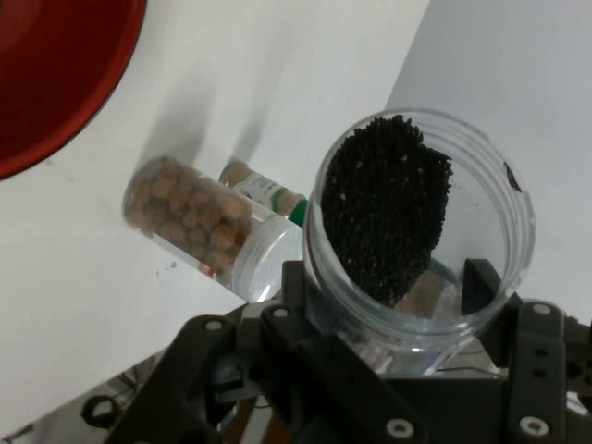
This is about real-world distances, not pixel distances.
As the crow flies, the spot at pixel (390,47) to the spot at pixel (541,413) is 664 mm.
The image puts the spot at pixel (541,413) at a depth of 99 mm.
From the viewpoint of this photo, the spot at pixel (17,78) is 256 mm away.
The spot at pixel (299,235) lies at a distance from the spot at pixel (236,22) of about 168 mm.
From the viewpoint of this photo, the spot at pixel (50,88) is 259 mm away.
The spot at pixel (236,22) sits 422 mm from the camera.
